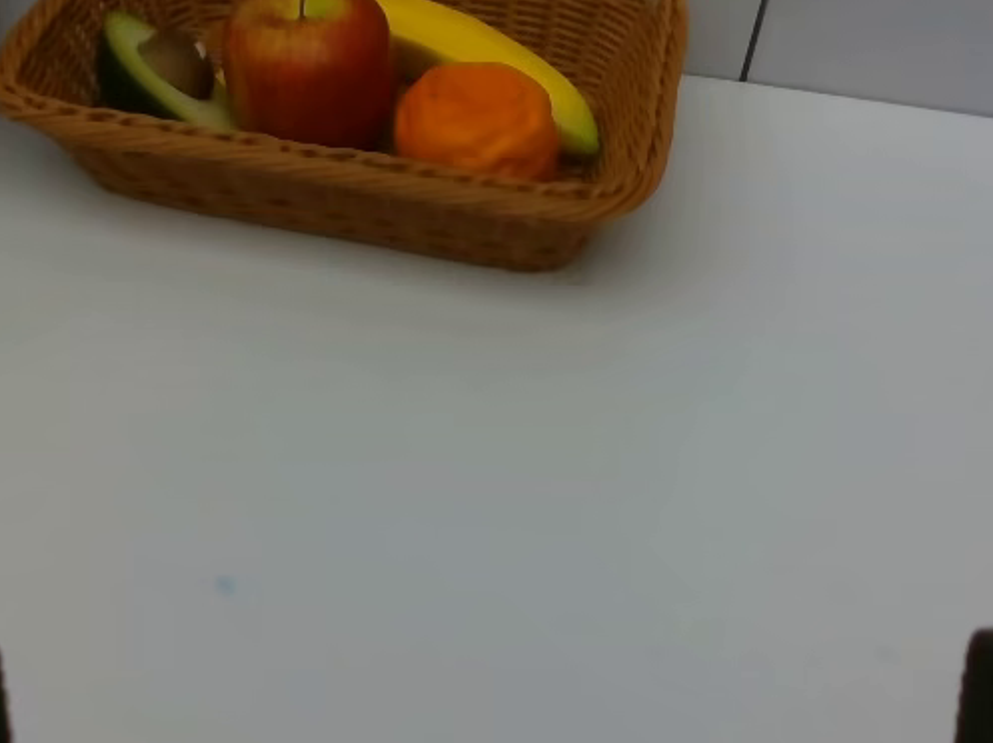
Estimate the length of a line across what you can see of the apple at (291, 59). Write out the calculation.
Physical size ≈ 7.9 cm
Edge pixels: (218, 52), (393, 70)
Size in the image = √((393 − 218)² + (70 − 52)²) = 176 px
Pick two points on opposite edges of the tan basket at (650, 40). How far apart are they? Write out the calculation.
Physical size ≈ 29.6 cm
Edge pixels: (14, 26), (672, 134)
Size in the image = √((672 − 14)² + (134 − 26)²) = 667 px
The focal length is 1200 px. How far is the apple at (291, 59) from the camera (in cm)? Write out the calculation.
Distance = focal length × physical size ÷ size in the image = 1200 × 7.9 ÷ 176 = 53.9 cm
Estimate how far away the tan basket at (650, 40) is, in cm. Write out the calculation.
Distance = focal length × physical size ÷ size in the image = 1200 × 29.6 ÷ 667 = 53.3 cm
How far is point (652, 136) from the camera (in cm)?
52.2
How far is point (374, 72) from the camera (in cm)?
54.5
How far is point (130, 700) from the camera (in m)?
0.405
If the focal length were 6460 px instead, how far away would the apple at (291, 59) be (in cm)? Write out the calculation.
Distance = focal length × physical size ÷ size in the image = 6460 × 7.9 ÷ 176 = 290.0 cm
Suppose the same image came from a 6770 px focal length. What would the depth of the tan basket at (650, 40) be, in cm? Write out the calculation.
Distance = focal length × physical size ÷ size in the image = 6770 × 29.6 ÷ 667 = 300.4 cm
